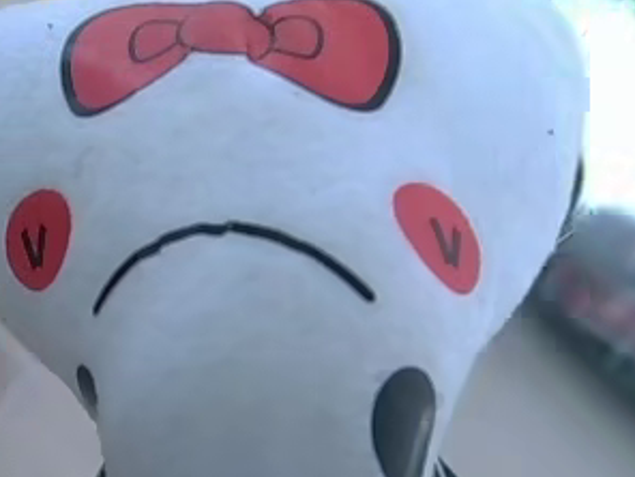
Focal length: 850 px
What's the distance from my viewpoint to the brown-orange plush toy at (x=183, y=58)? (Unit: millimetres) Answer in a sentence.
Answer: I can't find the brown-orange plush toy in this picture.
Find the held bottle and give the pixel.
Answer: I can't find the held bottle in this picture.
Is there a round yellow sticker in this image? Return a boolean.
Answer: False
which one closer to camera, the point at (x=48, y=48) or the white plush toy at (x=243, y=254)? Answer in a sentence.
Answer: In the depth comparison of the point at (x=48, y=48) and the white plush toy at (x=243, y=254), the closer one is the white plush toy at (x=243, y=254).
